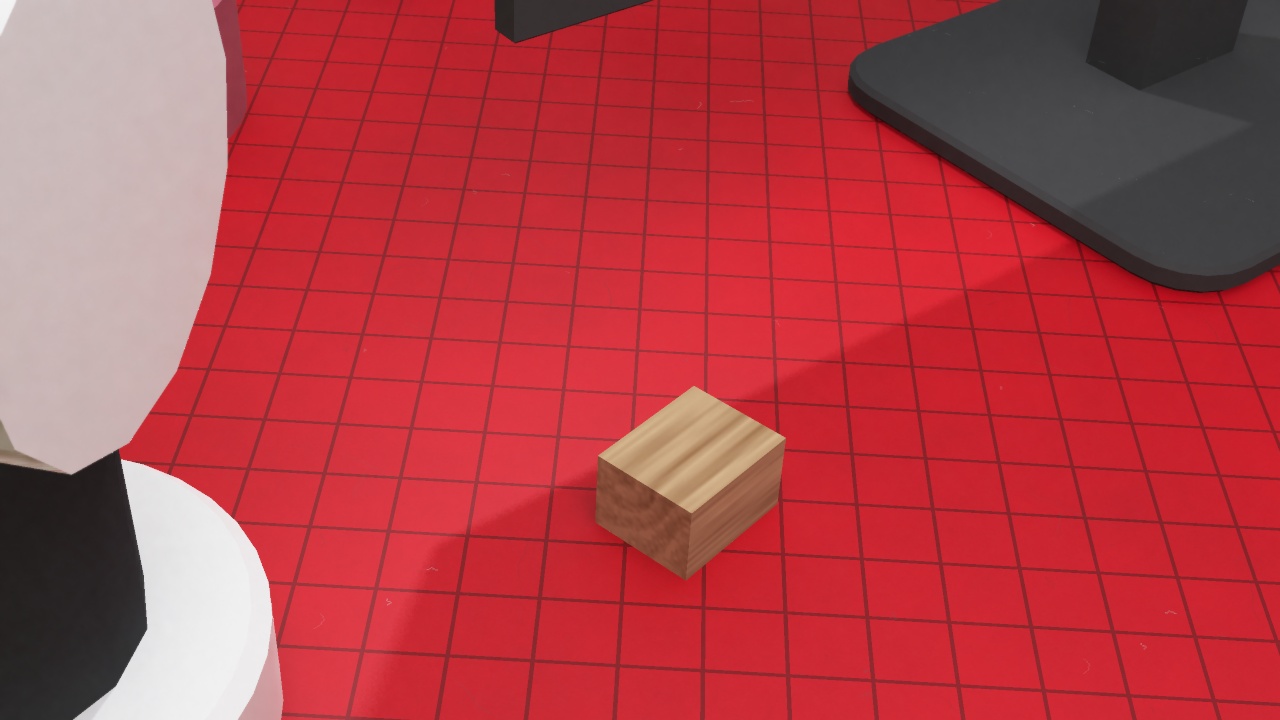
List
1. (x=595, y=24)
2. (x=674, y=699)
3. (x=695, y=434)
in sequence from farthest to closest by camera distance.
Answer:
(x=595, y=24)
(x=695, y=434)
(x=674, y=699)

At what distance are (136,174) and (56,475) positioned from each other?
0.06 meters

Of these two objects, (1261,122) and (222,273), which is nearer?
(222,273)

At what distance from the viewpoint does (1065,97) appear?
0.60 meters

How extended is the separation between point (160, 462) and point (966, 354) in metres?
0.23

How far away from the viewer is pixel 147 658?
343 millimetres

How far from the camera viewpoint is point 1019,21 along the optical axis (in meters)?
0.64

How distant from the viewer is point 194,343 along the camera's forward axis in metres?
0.48

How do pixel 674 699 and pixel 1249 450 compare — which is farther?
pixel 1249 450

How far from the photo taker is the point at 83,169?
256mm

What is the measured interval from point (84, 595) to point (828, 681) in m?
0.17

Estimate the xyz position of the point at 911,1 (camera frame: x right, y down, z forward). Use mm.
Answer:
(109, -144, 672)

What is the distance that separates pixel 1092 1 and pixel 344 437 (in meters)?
0.37

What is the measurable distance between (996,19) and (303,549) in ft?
1.18

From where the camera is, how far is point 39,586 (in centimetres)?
30.6

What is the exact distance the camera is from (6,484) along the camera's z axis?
11.39 inches

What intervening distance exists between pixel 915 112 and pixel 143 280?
35.6 centimetres

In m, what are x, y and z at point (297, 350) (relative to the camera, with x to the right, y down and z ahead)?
(-0.098, -0.003, 0.480)

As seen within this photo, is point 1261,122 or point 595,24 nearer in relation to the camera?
point 1261,122

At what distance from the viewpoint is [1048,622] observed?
0.41 m

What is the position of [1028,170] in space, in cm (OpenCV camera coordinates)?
(12.9, -6.3, 55.6)

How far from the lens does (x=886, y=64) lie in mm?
609

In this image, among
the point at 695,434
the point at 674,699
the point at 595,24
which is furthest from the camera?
the point at 595,24
